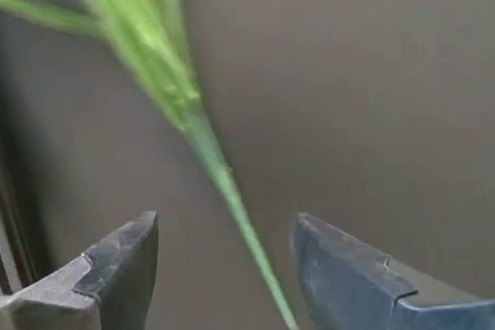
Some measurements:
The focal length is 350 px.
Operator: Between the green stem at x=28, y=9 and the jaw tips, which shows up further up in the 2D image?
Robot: In the 2D image, the green stem at x=28, y=9 appears further up.
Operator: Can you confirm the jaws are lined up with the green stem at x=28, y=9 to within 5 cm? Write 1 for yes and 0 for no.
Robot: 0
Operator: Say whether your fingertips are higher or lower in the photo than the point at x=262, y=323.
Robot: The fingertips are higher in the photo.
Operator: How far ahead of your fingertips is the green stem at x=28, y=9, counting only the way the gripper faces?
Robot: Roughly 11.0 cm ahead of the tips.
